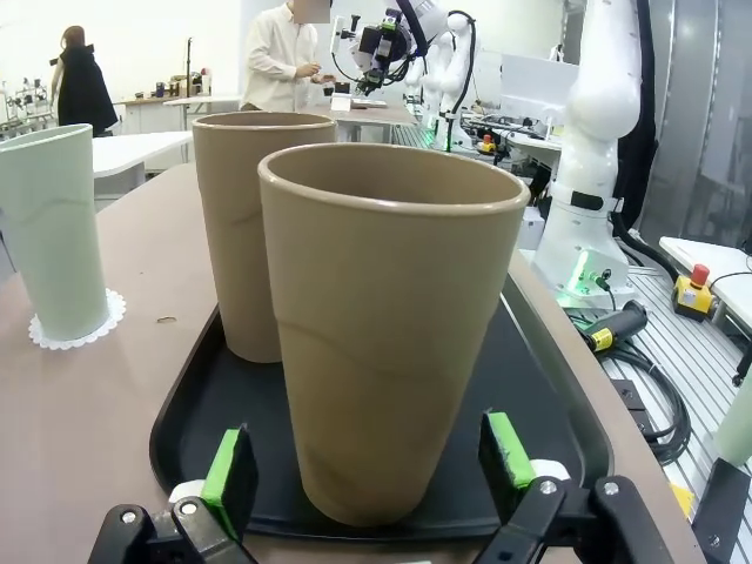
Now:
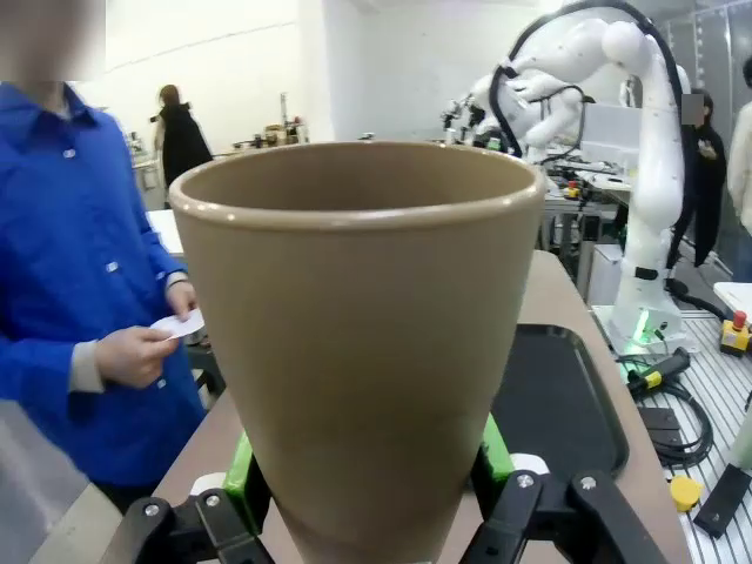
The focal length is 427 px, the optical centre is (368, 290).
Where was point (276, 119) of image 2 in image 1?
[179, 65]
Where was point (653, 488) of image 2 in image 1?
[664, 527]
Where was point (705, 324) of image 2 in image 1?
[652, 282]
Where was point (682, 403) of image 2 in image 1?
[640, 374]
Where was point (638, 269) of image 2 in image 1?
[576, 195]
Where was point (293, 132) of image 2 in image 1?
[197, 81]
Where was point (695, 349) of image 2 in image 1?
[646, 307]
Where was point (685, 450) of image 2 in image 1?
[658, 441]
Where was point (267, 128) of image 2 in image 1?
[173, 78]
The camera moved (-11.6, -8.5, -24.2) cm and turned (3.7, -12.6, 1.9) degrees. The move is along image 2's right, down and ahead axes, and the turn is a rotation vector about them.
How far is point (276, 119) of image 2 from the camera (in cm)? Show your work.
Same point in image 1: (179, 65)
Lens distortion: too large to triangulate
Depth by eye: about 455.7 cm
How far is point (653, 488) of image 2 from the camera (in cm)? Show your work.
Same point in image 1: (664, 527)
Lens distortion: too large to triangulate
Depth by eye: about 36.1 cm
